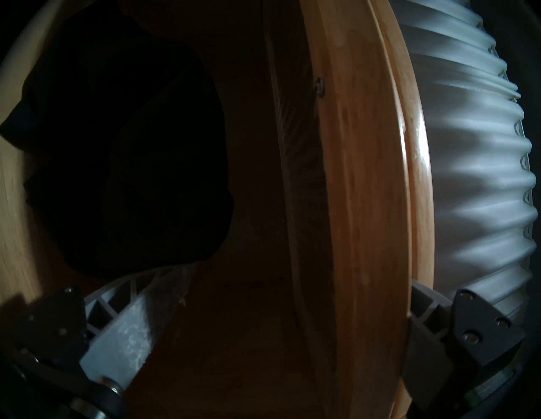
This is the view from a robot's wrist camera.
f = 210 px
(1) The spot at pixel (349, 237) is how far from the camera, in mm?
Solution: 61
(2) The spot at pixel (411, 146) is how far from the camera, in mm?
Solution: 83
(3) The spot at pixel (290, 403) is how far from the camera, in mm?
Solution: 123
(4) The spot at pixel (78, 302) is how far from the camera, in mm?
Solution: 48
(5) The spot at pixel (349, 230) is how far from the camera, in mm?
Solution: 60
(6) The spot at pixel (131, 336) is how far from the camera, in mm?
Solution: 60
